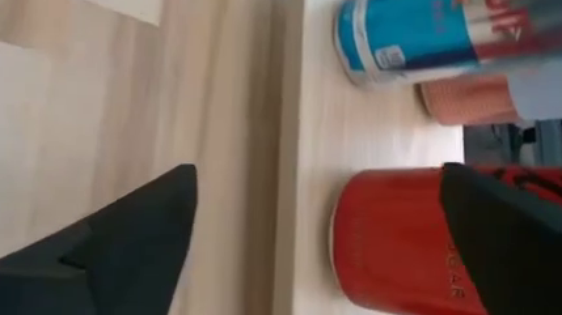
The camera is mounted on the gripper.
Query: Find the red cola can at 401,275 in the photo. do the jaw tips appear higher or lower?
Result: Higher
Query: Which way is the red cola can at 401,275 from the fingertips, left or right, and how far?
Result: Right by 37 millimetres
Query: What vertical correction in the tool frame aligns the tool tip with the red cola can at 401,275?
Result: Down by 68 millimetres
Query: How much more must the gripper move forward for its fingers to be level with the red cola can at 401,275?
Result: 39 millimetres
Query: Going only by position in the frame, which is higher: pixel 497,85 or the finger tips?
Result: Pixel 497,85
